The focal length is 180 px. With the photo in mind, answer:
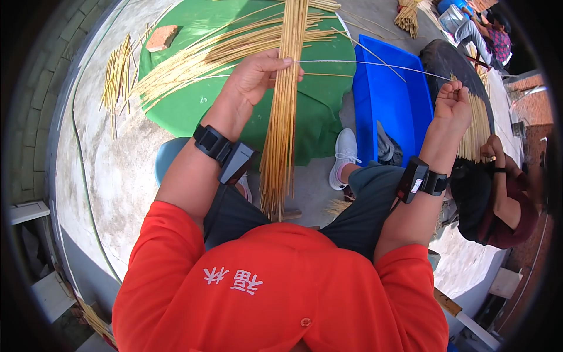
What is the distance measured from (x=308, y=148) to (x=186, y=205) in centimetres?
52.7

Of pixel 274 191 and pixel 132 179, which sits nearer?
pixel 274 191

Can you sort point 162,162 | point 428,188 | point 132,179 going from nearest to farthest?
point 428,188 < point 162,162 < point 132,179

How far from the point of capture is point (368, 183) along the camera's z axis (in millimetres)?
391

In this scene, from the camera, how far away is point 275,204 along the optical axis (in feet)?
1.493

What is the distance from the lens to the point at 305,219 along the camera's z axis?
765 mm

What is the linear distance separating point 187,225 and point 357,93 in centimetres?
81.4

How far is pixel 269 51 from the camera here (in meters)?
0.246

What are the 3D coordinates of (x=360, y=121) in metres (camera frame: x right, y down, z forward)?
(0.339, -0.227, 0.710)

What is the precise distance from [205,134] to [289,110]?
14.6cm

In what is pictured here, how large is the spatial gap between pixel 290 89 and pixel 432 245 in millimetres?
1255

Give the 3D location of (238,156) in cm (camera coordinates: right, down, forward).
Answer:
(-6.0, -2.4, 24.3)

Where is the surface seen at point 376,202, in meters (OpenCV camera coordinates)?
(0.189, 0.057, 0.326)

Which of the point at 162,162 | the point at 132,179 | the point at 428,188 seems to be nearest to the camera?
the point at 428,188

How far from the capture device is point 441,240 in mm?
808

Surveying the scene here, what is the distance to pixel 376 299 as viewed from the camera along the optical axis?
159 millimetres

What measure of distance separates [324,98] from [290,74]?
0.312 meters

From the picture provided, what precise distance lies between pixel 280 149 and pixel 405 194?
23.9cm

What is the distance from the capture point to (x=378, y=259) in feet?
0.875

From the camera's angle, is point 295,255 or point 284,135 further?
point 284,135

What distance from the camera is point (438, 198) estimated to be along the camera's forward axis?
0.686 ft

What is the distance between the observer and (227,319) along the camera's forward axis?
128mm
